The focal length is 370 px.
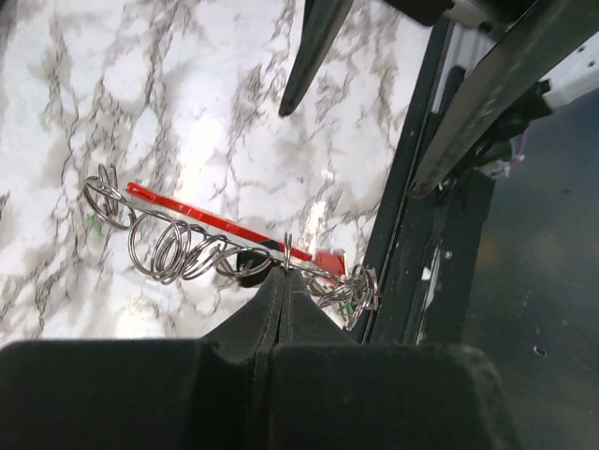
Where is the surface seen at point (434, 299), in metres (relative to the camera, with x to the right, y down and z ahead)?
(0.172, 0.091, 0.474)

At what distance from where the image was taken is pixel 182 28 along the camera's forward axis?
17.06 inches

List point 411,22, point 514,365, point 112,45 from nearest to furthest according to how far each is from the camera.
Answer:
point 112,45
point 514,365
point 411,22

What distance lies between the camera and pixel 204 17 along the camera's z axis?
0.444m

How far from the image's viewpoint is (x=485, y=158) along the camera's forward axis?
20.95 inches

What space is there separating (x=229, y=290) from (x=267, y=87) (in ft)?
0.821

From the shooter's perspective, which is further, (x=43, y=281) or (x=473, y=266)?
(x=473, y=266)

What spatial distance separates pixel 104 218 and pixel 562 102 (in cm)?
49.2

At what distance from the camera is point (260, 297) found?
109 millimetres

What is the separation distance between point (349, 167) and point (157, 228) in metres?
0.243

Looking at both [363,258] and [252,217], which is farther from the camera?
[363,258]

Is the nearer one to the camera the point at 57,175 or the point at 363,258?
the point at 57,175

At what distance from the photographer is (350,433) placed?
1.15 inches

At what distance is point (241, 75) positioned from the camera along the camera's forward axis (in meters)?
0.447

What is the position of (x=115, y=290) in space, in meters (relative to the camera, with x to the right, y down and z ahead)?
(-0.189, 0.061, 0.369)

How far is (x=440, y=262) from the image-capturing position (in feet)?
1.592

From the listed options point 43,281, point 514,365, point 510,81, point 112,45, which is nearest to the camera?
point 510,81

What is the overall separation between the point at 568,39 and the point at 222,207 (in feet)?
1.143

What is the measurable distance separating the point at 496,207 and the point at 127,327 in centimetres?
50.4

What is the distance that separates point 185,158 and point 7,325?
233 mm

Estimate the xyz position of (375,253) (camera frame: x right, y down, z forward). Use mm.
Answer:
(94, 31, 467)

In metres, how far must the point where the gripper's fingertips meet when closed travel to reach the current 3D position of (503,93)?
0.102

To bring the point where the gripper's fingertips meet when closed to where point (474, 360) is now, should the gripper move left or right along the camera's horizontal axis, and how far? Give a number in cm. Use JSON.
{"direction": "right", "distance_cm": 2.2}

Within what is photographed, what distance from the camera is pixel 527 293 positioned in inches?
20.55

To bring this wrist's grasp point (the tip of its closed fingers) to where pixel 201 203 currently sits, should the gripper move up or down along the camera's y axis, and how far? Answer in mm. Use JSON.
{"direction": "up", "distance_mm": 47}

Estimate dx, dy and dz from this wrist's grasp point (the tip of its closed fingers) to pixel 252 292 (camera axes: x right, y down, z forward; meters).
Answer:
(-0.049, 0.052, 0.261)

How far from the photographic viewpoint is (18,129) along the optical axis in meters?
0.365
